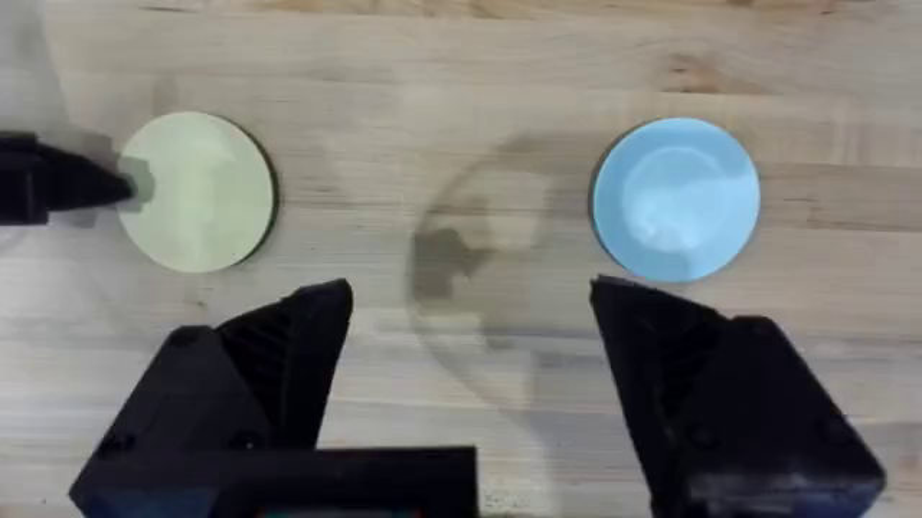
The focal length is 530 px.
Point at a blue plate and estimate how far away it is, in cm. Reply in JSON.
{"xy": [677, 180], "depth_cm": 36.9}
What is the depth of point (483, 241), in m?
0.383
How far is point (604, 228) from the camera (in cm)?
37.3
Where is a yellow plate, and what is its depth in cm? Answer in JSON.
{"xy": [196, 216], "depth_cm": 38.5}
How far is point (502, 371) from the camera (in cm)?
39.4
